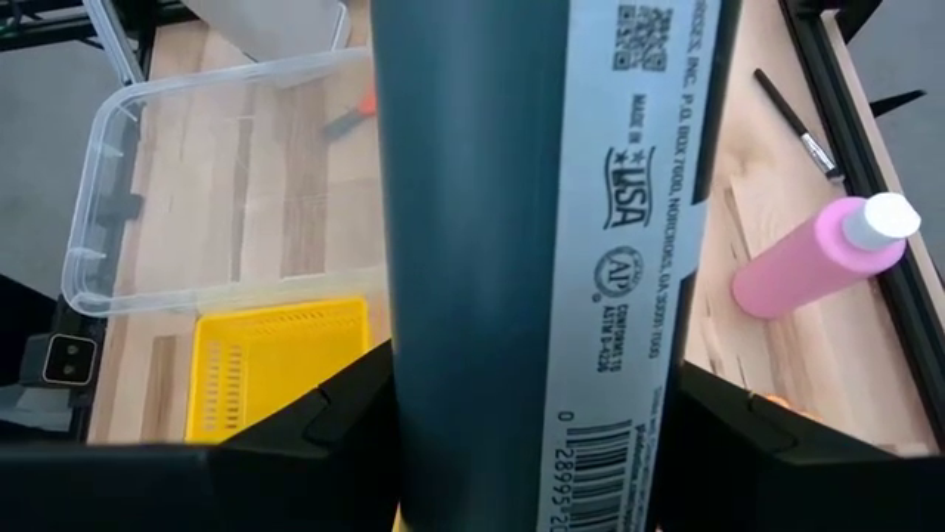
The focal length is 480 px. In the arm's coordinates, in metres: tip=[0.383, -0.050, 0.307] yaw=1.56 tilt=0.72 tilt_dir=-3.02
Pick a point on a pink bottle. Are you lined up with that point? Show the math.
Pink bottle: at (845, 244)
Going straight down, the gripper lands at: (519, 349)
Error right in the image ≈ 0.190 m
Error up in the image ≈ 0.090 m
Image right, in the arm's axes = (cos(yaw), sin(yaw)) = (cos(1.56), sin(1.56)) = (0.011, 1.000)
Image up, in the arm's axes = (-sin(yaw), cos(yaw)) = (-1.000, 0.011)
Move = error right × image right + error up × image up = 0.190 × (0.011, 1.000) + 0.090 × (-1.000, 0.011) = (-0.088, 0.191) m
New position = tip + move = (0.383, -0.050) + (-0.088, 0.191) = (0.295, 0.141) m
Distance to move = √((-0.088)² + 0.191²) = 0.210 m
Lined up (within 0.02 m)? 0.210 ≥ 0.02, so no
